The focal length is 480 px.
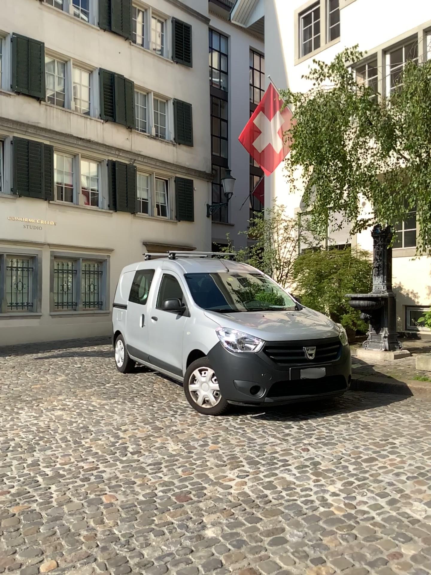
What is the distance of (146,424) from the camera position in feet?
14.9

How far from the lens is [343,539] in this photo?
8.19 feet

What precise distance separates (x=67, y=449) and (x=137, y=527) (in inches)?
55.0

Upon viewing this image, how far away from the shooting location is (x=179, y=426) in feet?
14.7

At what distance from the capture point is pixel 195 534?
260 cm

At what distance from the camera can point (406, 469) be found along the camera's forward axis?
3340 millimetres

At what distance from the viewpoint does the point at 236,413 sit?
4.91 meters

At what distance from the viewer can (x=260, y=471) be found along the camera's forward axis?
11.1ft

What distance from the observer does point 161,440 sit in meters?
4.11

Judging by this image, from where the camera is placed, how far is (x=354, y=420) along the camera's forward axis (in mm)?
4523

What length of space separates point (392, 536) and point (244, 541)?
0.78 metres

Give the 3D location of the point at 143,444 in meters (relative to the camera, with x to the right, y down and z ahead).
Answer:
(-0.61, 1.33, 4.00)

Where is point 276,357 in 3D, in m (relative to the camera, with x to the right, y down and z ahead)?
(0.61, 0.73, 4.89)

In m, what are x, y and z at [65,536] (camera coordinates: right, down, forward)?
(-0.83, 1.37, 2.61)

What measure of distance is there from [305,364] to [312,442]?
1.14 meters
